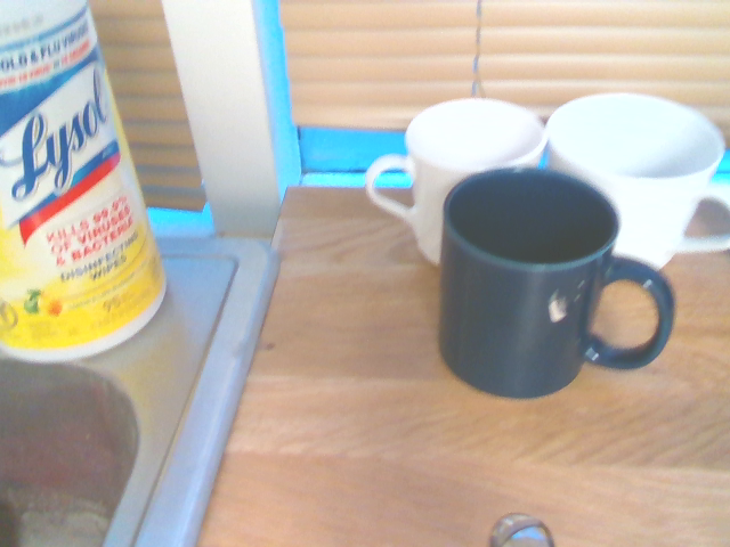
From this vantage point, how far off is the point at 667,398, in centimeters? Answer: 36.8 centimeters.
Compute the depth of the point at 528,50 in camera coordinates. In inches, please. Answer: 21.1 inches.
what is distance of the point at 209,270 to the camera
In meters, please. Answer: 0.449 meters.
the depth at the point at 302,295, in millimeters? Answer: 436 millimeters.
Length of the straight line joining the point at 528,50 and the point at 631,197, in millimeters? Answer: 196 millimeters.
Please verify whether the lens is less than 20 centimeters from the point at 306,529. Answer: No.
